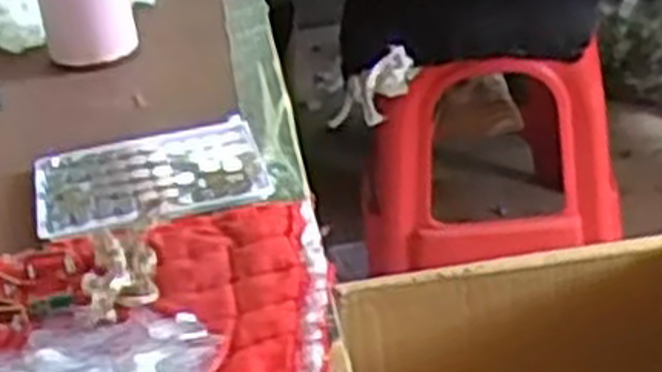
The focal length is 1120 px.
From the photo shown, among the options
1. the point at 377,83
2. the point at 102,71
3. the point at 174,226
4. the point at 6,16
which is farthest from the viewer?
the point at 377,83

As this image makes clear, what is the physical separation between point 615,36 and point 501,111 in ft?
1.95

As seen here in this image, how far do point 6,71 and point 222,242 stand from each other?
31.3cm

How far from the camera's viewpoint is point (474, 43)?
4.612 ft

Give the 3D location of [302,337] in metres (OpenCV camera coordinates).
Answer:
(-0.013, 0.068, 0.499)

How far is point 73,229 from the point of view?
61.0 cm

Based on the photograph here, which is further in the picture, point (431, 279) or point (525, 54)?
point (525, 54)

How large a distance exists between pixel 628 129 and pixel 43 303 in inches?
66.84

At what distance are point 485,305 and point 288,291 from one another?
42.0 cm

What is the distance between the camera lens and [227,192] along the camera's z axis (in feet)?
2.07

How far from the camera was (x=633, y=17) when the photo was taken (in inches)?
87.98

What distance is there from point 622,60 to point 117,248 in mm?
1803

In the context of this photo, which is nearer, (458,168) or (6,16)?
(6,16)

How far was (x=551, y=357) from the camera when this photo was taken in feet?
3.18

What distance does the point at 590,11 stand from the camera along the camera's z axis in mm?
1459

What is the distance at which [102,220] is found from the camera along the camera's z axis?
615mm

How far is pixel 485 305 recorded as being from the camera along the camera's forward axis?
0.93 m

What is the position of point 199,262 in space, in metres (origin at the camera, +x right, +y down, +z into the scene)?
(-0.067, 0.039, 0.566)

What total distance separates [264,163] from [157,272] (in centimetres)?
12.6

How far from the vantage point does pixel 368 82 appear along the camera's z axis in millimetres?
1437

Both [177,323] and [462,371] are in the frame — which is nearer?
[177,323]

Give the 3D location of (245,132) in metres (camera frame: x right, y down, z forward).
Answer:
(-0.052, -0.033, 0.689)

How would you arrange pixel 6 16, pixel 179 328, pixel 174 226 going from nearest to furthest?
pixel 179 328
pixel 174 226
pixel 6 16
